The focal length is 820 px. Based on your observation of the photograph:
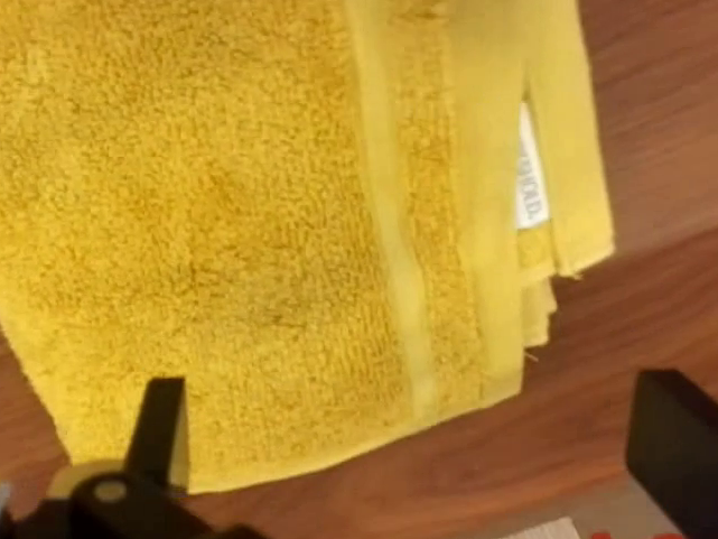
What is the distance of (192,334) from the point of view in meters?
0.246

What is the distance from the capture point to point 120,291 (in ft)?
0.779

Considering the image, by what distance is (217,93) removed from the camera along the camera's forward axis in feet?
0.704

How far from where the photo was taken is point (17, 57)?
0.203 meters

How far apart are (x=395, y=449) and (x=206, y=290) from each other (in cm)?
10.3

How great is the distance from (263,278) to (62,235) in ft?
0.193

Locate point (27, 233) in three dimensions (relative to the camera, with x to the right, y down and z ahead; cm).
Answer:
(-9.4, -1.0, 22.6)

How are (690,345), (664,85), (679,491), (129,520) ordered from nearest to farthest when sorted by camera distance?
1. (129,520)
2. (679,491)
3. (664,85)
4. (690,345)

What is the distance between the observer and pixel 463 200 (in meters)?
0.238

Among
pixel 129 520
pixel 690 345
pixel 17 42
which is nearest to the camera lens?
pixel 129 520

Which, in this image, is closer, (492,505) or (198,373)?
(198,373)

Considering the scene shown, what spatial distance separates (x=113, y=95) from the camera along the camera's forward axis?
0.211 meters

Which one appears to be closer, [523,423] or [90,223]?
[90,223]

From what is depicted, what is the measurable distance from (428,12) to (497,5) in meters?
0.017

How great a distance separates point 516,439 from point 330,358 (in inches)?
3.49

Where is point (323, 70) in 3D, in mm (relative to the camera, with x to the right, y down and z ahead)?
(-10, -51, 215)

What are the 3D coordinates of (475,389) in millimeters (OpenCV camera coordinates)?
(37, 39, 270)

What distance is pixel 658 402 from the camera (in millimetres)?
158

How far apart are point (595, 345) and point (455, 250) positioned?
0.236 ft

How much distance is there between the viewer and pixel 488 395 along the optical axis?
0.272m

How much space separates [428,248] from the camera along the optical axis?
0.798ft

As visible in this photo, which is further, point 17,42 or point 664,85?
point 664,85

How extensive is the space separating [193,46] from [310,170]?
0.045m
